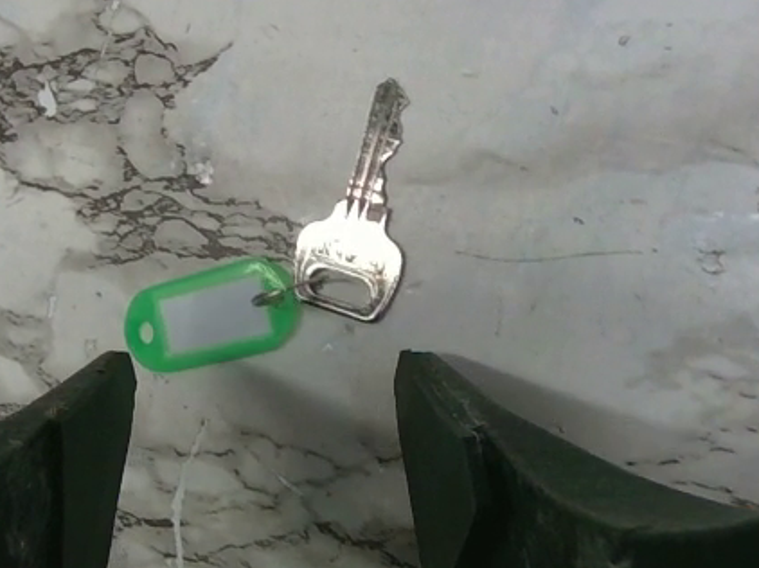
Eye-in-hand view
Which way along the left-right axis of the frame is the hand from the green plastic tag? Right
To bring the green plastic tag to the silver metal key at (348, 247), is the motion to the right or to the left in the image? Right
